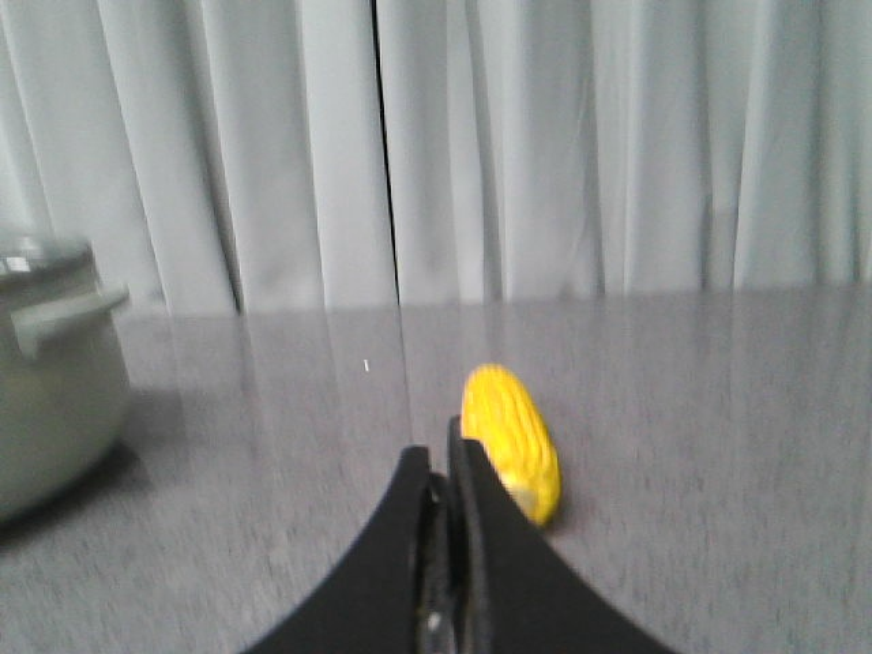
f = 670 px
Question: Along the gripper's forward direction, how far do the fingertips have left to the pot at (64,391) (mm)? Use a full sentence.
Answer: Along where the gripper points, the separation between its tips and the pot at (64,391) is 255 millimetres.

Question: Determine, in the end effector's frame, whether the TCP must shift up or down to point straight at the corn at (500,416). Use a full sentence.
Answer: For pointing at the corn at (500,416), the required vertical shift in gripper coordinates is down.

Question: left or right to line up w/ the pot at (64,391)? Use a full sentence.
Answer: The pot at (64,391) lies to the gripper's left.

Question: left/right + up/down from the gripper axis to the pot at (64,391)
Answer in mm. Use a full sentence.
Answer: To line the gripper up with the pot at (64,391) in its own frame, it should move 220 millimetres to the left and 112 millimetres down.

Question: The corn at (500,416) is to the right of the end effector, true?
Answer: yes

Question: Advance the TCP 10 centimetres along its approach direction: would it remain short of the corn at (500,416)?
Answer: yes

